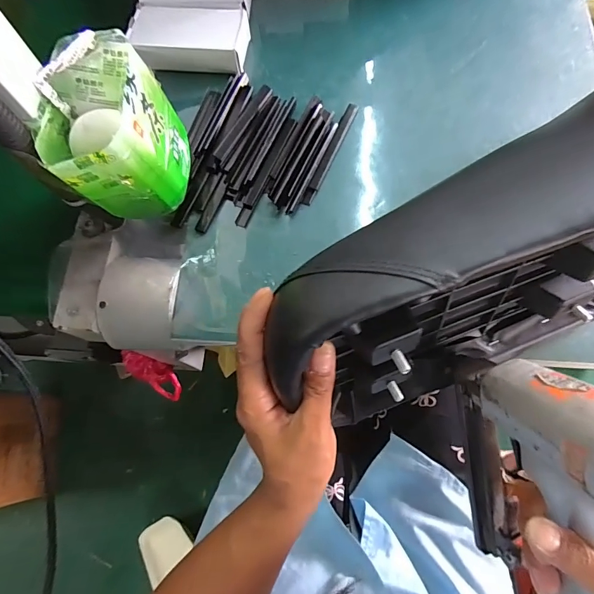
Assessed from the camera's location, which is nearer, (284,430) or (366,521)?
(284,430)

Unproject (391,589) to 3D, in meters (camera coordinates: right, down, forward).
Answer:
(0.086, 0.266, 0.342)

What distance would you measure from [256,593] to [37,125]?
359mm

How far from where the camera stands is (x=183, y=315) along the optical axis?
34.7cm

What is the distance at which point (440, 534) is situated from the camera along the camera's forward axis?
388mm

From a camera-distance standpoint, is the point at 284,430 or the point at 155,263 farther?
the point at 155,263

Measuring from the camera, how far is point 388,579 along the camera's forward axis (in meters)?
0.362

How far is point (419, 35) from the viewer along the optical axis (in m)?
0.442

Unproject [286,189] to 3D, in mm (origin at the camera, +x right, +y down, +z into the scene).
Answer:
(-10, -106, 371)

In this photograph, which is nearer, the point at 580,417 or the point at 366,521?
the point at 580,417

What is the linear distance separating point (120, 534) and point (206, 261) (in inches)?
38.18

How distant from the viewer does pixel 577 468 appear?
18.2 centimetres

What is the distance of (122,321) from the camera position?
34.8 centimetres

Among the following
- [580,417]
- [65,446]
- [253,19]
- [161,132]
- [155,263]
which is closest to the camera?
[580,417]

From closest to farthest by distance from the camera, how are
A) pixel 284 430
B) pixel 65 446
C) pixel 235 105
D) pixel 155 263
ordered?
pixel 284 430 < pixel 155 263 < pixel 235 105 < pixel 65 446

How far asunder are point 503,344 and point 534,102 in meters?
0.264

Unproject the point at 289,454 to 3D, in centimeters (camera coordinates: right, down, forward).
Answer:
(-0.5, 9.3, 22.2)

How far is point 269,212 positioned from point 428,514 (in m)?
0.357

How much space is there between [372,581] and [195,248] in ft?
1.161

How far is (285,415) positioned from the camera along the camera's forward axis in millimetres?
226

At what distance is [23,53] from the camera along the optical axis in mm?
252

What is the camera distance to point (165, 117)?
305 mm

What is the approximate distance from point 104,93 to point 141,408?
2.961 feet
